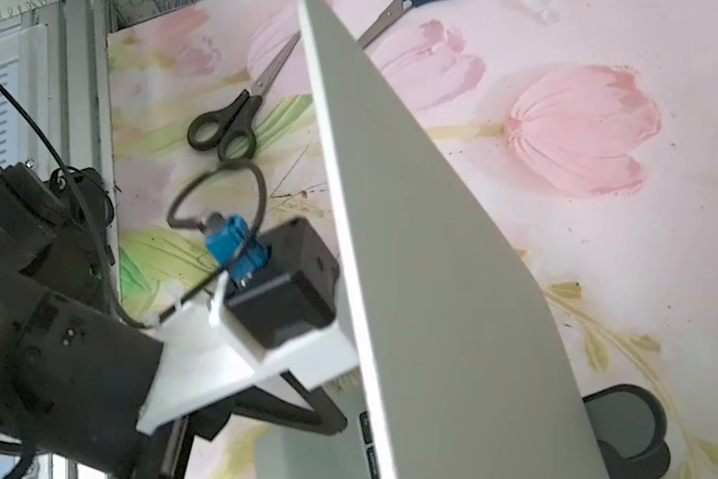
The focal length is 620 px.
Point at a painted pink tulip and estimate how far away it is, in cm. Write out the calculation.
Position in the image: (580, 120)
Opposite edges: (504, 131), (657, 131)
Span in the image = 657 - 504 = 153 px
Actual span ~ 10.8 cm
Distance = focal length * actual span / span in the image = 620 * 10.8 / 153 = 43.8 cm
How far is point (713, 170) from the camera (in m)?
0.429
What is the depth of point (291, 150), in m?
0.509
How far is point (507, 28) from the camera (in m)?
0.507
